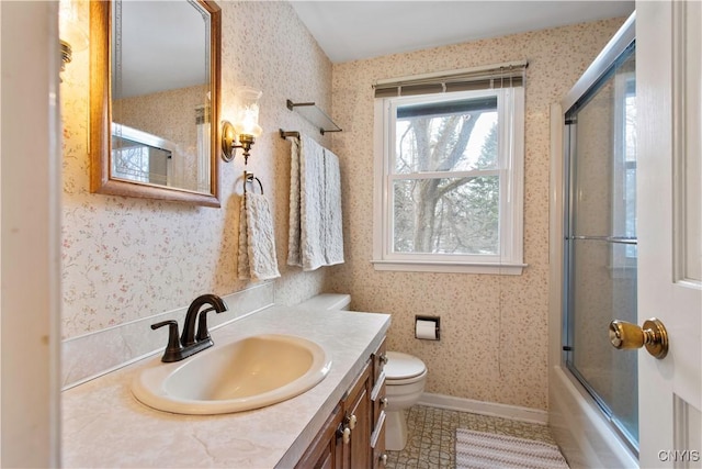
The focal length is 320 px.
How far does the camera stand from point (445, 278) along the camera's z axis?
2113 millimetres

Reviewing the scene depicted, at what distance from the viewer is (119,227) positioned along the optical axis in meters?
0.84

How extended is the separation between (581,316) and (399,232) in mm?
1135

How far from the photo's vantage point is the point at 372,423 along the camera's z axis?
114 centimetres

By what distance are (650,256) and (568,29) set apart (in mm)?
1954

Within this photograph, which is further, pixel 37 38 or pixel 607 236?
pixel 607 236

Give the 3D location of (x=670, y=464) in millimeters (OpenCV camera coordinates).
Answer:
(540, 387, 540)

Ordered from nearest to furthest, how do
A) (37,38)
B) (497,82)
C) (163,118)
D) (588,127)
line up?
(37,38)
(163,118)
(588,127)
(497,82)

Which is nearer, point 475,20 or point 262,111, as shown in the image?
point 262,111

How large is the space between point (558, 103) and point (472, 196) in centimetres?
71

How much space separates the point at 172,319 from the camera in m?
1.00

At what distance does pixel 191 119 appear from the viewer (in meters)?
1.07

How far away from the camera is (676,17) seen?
21.4 inches

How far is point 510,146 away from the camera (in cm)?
201

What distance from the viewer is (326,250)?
192 cm

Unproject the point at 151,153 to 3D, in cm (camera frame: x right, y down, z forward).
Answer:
(-58, -24, 93)

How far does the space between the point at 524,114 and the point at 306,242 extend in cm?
155

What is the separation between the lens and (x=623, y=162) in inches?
50.7

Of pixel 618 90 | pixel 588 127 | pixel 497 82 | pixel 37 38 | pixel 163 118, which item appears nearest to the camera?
pixel 37 38

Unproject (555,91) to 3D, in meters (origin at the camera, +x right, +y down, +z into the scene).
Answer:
(1.23, -0.86, 1.93)

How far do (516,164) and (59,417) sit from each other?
2217 mm

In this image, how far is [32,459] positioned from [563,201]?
86.6 inches

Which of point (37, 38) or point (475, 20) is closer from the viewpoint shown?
point (37, 38)
